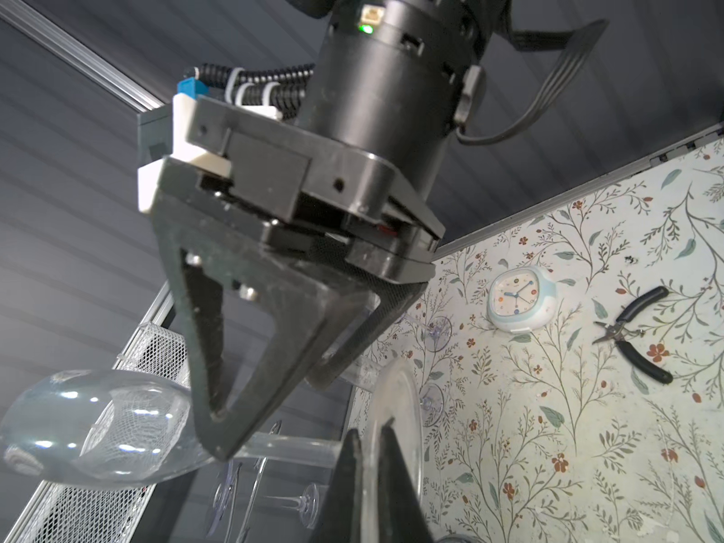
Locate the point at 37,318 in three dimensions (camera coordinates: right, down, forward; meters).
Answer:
(-0.498, 0.067, 0.478)

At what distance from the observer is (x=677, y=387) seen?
12.26 inches

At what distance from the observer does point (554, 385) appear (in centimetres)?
40.5

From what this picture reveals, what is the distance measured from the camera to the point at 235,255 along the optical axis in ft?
0.268

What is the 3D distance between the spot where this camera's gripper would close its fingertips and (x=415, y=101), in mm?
105

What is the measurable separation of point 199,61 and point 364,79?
60.7cm

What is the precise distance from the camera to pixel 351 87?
0.335 ft

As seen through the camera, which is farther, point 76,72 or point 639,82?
point 76,72

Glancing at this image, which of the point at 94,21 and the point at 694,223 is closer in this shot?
the point at 694,223

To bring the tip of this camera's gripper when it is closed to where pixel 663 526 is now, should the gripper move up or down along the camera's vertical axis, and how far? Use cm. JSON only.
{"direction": "down", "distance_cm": 17.4}

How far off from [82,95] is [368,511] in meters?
0.834

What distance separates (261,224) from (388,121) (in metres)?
0.053

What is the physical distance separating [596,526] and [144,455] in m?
0.425

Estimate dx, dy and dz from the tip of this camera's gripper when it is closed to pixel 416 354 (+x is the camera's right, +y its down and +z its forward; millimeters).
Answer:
(114, 111, 543)

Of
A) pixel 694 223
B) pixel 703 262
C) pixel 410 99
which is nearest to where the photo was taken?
pixel 410 99

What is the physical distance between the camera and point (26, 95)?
543 millimetres

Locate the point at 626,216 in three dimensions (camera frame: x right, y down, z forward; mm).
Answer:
(379, -74, 426)

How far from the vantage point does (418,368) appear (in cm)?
61.2

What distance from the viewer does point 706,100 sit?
413mm

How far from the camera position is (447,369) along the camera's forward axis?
557 mm

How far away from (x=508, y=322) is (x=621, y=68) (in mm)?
362

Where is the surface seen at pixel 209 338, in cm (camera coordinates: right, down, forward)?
(-5.0, 2.1, 10.0)

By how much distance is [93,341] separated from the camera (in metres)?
0.511

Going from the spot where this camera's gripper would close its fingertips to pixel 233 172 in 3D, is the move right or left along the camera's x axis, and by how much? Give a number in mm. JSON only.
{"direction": "left", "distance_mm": 40}

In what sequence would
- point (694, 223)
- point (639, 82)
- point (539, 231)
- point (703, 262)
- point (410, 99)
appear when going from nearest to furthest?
point (410, 99) → point (703, 262) → point (694, 223) → point (639, 82) → point (539, 231)

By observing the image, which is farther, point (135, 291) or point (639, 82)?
point (135, 291)

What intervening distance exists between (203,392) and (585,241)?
538 mm
